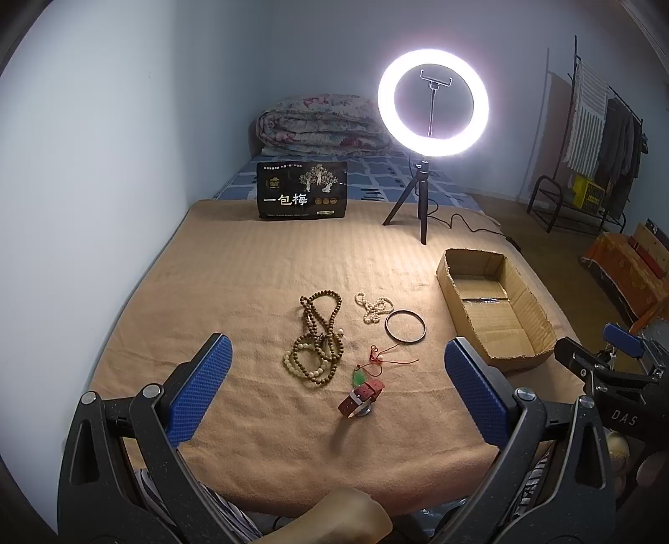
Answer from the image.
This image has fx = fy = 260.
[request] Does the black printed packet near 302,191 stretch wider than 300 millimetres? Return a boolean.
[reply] false
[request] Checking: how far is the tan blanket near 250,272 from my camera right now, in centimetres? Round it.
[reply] 50 centimetres or so.
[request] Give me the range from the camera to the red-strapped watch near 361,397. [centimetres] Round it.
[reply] Roughly 27 centimetres.
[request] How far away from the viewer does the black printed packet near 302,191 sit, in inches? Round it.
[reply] Roughly 25 inches from the viewpoint.
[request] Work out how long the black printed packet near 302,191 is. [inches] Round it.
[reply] I'd say 9 inches.
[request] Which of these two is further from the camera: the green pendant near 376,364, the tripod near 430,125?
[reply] That would be the tripod.
